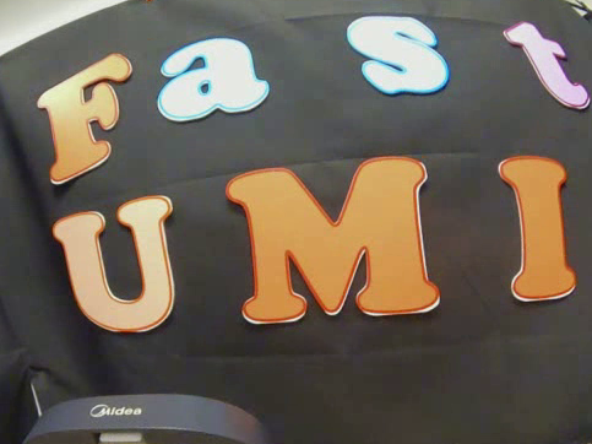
pixel (335, 339) depth estimate (inches) = 28.0
pixel (379, 351) observed depth (inches) = 27.5
distance between pixel (132, 185) and pixel (335, 339) (inches) = 21.9
depth at pixel (272, 74) (inches) = 31.4
